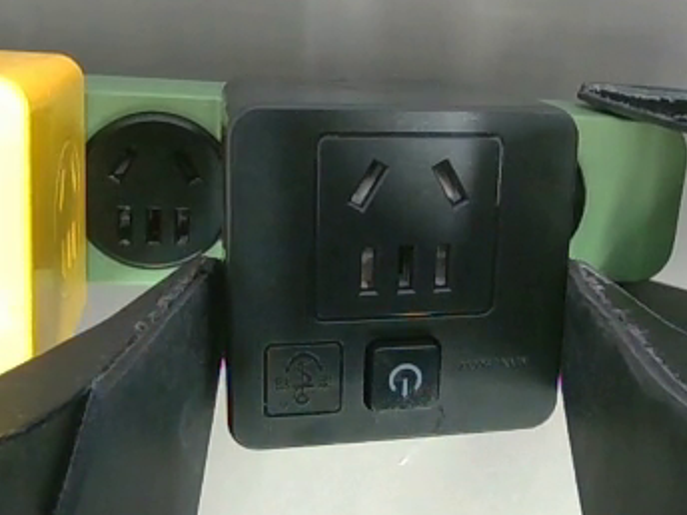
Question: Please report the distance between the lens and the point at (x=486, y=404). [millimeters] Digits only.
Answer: 140

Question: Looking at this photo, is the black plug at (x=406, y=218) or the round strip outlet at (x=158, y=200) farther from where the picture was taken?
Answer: round strip outlet

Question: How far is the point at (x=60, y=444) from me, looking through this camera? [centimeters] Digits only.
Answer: 7.9

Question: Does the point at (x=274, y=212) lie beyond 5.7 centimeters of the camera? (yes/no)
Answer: yes

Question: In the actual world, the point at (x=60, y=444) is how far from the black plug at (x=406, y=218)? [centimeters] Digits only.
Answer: 6.6

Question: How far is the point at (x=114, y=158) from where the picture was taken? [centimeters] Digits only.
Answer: 16.4

